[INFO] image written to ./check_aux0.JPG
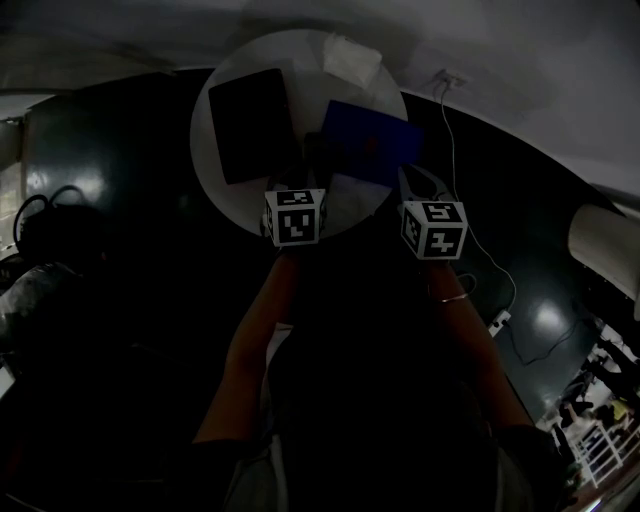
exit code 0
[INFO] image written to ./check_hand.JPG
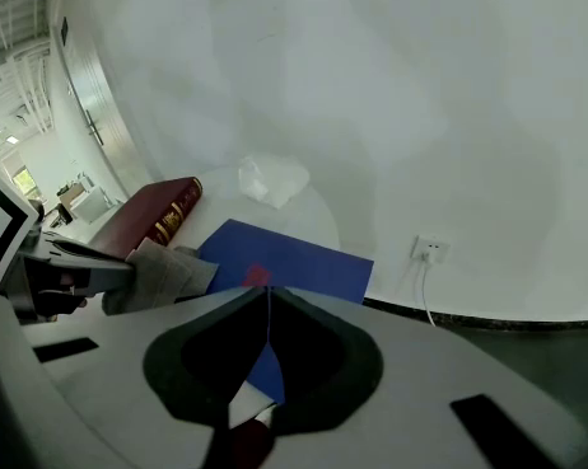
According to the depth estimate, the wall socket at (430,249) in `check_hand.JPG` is 17.7 in from the camera.
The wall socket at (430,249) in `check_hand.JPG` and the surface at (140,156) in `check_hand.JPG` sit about 53.4 in from each other.
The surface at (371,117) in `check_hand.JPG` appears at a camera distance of 11.9 in.
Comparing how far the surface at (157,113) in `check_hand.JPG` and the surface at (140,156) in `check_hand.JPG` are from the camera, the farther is the surface at (140,156) in `check_hand.JPG`.
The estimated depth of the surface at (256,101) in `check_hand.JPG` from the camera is 14.2 in.
